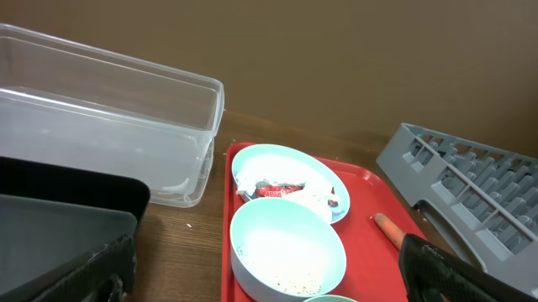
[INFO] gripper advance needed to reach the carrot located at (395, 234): 22 centimetres.
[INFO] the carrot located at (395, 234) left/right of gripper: Right.
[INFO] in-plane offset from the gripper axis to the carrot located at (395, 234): 18 centimetres to the right; 20 centimetres down.
